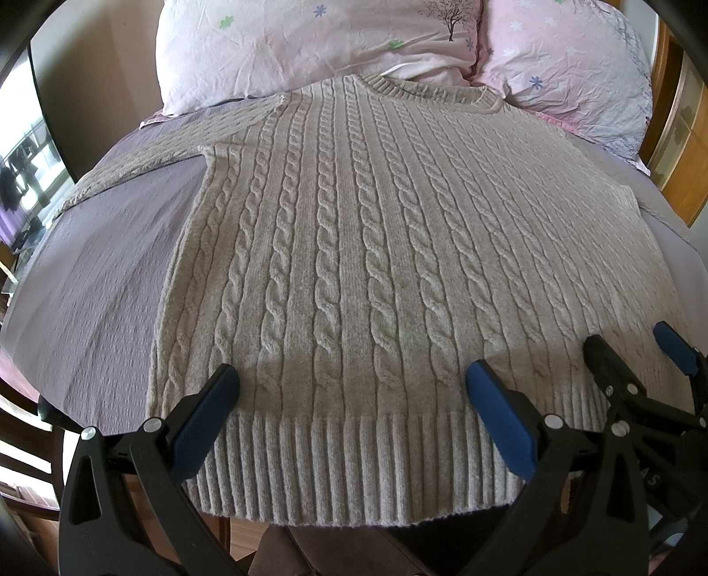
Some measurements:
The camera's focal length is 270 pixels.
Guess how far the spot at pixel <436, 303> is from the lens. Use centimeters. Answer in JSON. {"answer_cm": 12.8}
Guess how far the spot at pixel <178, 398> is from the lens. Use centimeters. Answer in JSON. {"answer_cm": 9.7}
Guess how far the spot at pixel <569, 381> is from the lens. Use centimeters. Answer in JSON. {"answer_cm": 10.1}
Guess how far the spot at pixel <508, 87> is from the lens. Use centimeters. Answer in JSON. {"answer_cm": 29.4}
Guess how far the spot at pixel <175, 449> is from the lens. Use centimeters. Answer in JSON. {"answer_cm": 5.4}
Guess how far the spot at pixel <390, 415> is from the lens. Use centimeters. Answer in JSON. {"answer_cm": 10.0}
